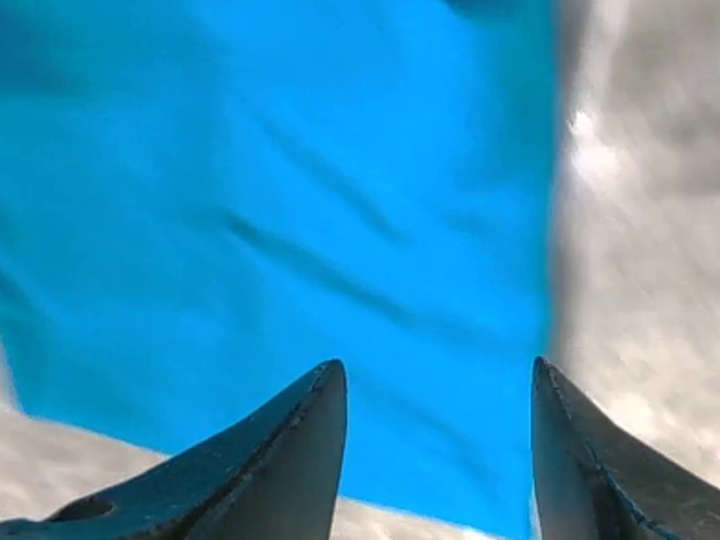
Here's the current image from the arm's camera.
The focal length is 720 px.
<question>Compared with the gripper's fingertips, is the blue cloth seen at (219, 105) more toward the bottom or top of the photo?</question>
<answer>top</answer>
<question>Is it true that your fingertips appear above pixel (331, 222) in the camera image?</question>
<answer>no</answer>
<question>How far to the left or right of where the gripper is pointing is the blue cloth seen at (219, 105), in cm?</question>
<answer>6cm to the left</answer>
